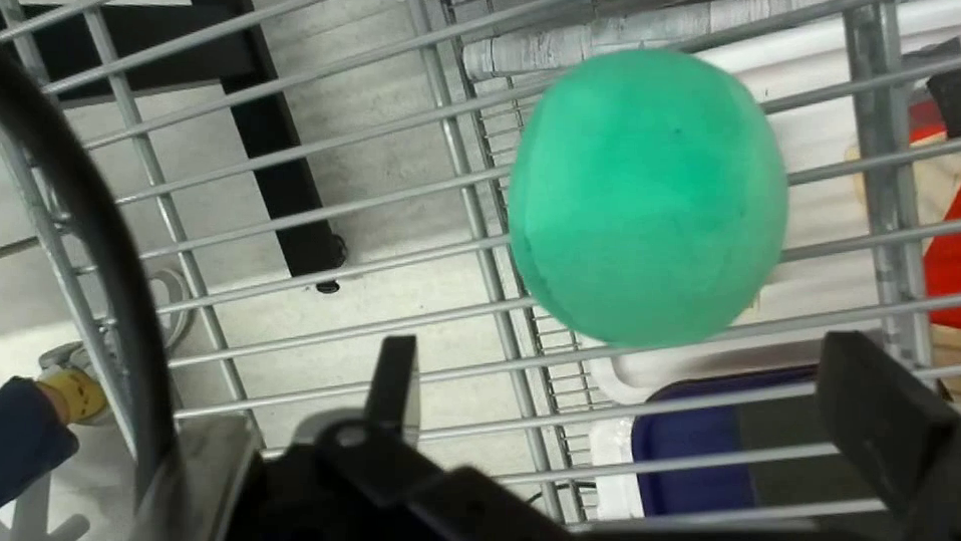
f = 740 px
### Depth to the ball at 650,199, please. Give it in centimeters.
15.4

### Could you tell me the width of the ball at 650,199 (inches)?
2.5

